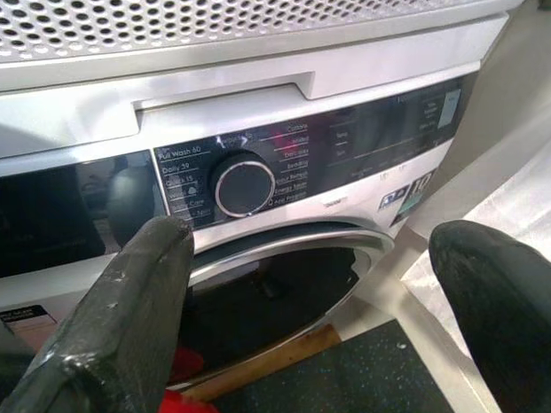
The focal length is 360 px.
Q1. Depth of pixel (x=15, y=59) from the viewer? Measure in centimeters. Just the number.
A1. 16.4

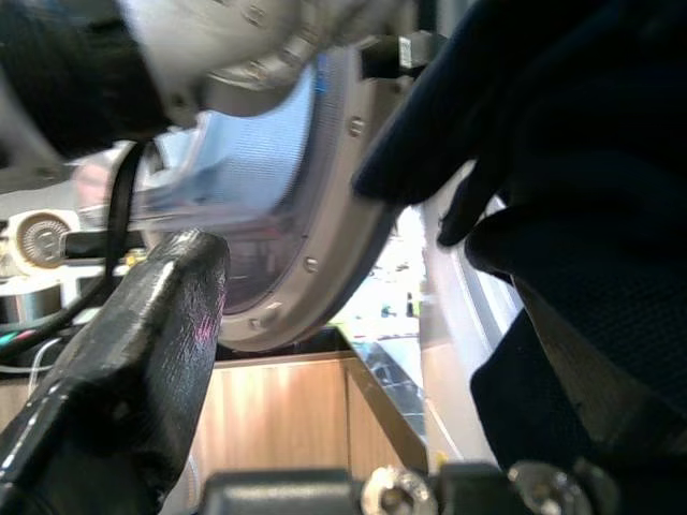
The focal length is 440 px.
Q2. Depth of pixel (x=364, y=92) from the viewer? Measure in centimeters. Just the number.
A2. 22.0

